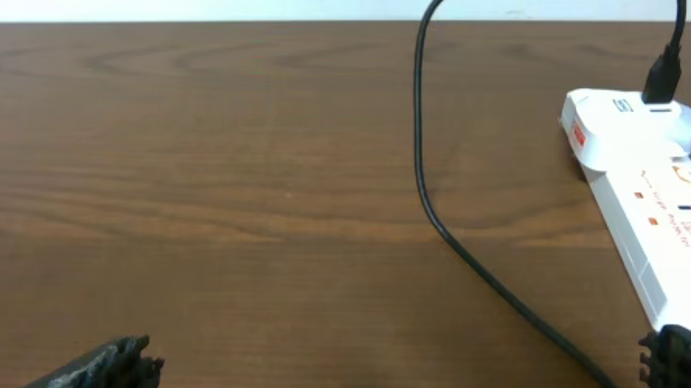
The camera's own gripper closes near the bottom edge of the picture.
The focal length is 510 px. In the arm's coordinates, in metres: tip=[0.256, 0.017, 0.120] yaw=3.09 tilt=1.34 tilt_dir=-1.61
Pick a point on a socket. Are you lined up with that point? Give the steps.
Socket: at (677, 222)
Going straight down, the gripper lands: below the picture
Offset right in the picture ≈ 0.151 m
Offset up in the picture ≈ 0.150 m
Picture right, in the arm's axes = (cos(yaw), sin(yaw)) = (cos(3.09), sin(3.09)) = (-0.999, 0.052)
Picture up, in the arm's axes = (-sin(yaw), cos(yaw)) = (-0.052, -0.999)
Move = offset right * picture right + offset up * picture up = 0.151 * (-0.999, 0.052) + 0.150 * (-0.052, -0.999) = (-0.159, -0.142) m
Target = tip + move = (0.256, 0.017) + (-0.159, -0.142) = (0.097, -0.125) m
Distance to move = sqrt((-0.159)^2 + (-0.142)^2) = 0.213 m
Lined up (within 0.02 m)? 0.213 >= 0.02, so no
